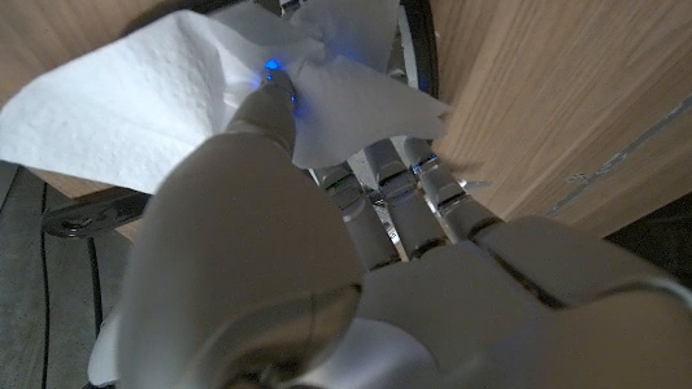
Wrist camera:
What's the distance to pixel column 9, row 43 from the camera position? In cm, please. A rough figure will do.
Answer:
Roughly 11 cm.
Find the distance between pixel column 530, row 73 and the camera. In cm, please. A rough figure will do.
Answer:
Roughly 18 cm.
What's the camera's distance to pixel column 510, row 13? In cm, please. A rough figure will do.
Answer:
Roughly 15 cm.
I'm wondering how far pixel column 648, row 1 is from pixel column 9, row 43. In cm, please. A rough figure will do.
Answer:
Roughly 31 cm.
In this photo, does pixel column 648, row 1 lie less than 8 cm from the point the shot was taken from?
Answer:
No.
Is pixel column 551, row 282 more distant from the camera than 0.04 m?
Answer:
Yes.
